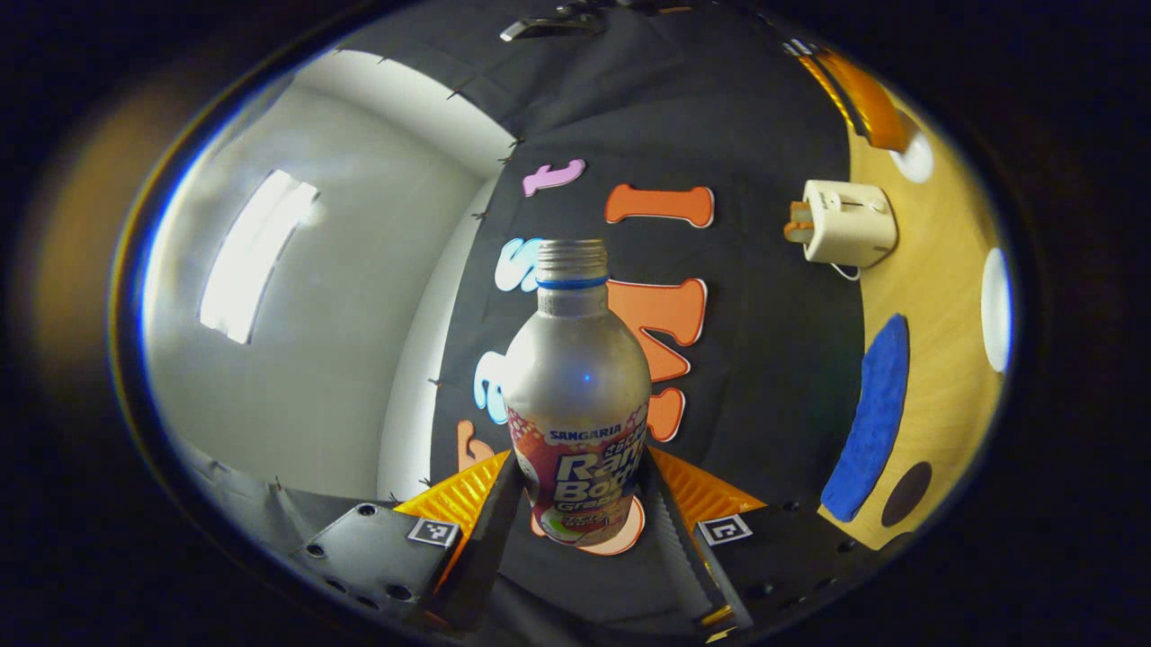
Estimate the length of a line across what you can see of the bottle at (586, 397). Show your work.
True size: about 5.3 cm
Edges: (504, 397), (650, 397)
Size in pixels = 650 - 504 = 146 px
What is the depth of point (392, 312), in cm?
126.2
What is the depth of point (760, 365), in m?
0.46
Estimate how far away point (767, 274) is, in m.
0.47
